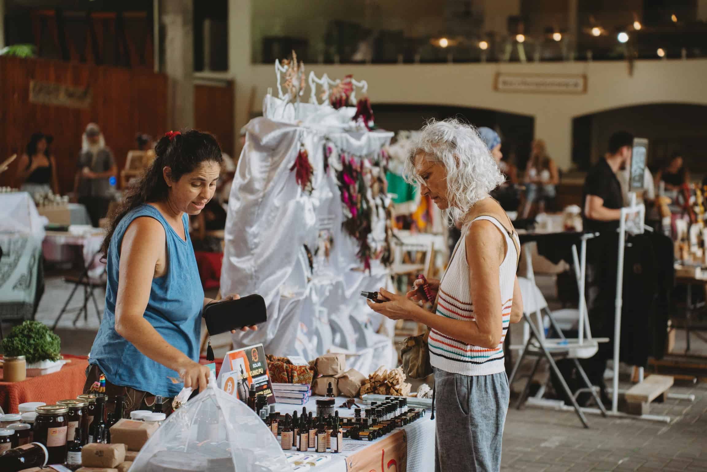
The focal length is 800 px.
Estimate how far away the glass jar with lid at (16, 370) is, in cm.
379.9
